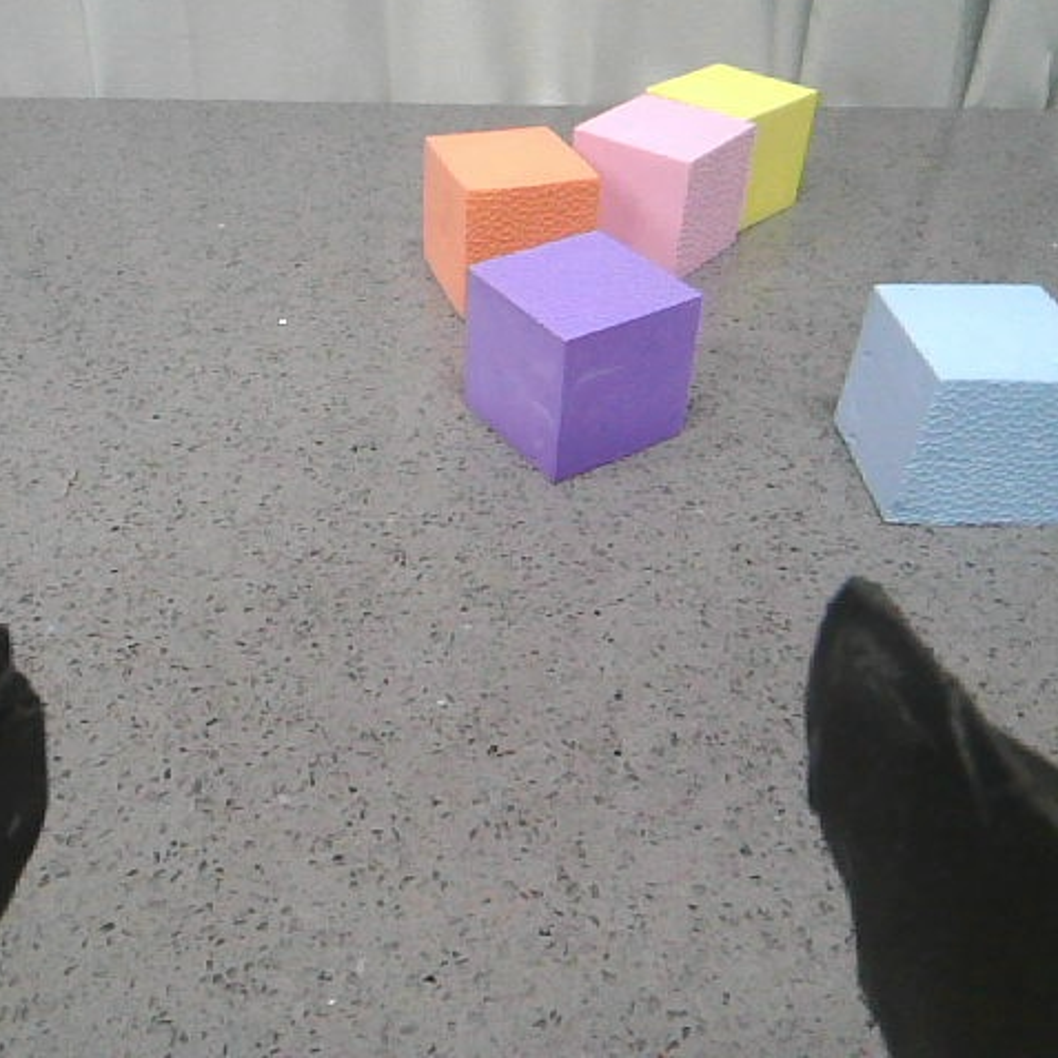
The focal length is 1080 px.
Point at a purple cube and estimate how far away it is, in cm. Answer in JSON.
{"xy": [580, 358], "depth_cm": 35.6}
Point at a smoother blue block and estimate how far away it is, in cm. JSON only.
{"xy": [979, 398], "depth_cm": 33.9}
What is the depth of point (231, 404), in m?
0.422
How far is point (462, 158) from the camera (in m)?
0.464
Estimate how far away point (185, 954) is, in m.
0.247
